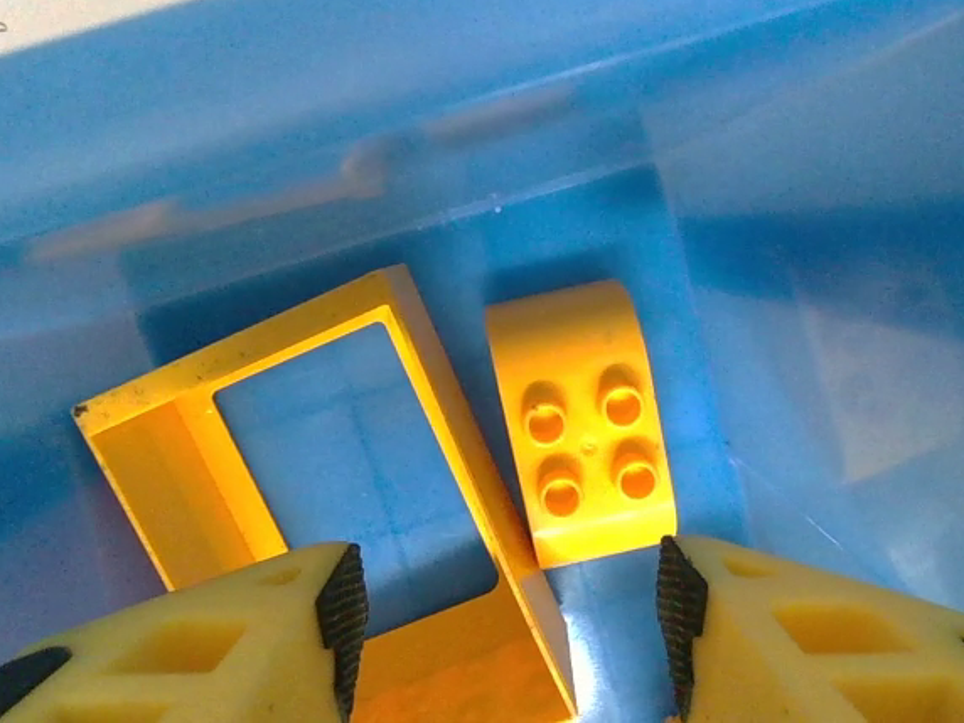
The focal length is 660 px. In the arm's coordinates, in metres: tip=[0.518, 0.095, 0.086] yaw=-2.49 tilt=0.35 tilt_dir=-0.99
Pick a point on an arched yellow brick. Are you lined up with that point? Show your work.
Arched yellow brick: at (583, 420)
Where the gripper would land: (502, 461)
Error right in the picture ≈ 0.018 m
Error up in the picture ≈ 0.010 m
Picture right, in the arm's axes = (cos(yaw), sin(yaw)) = (cos(-2.49), sin(-2.49)) = (-0.795, -0.606)
Picture up, in the arm's axes = (-sin(yaw), cos(yaw)) = (0.606, -0.795)
Move = error right × picture right + error up × picture up = 0.018 × (-0.795, -0.606) + 0.010 × (0.606, -0.795) = (-0.008, -0.019) m
Target = tip + move = (0.518, 0.095) + (-0.008, -0.019) = (0.510, 0.076) m
Length of the move = √((-0.008)² + (-0.019)²) = 0.021 m
Lined up (within 0.02 m)? 0.021 ≥ 0.02, so no
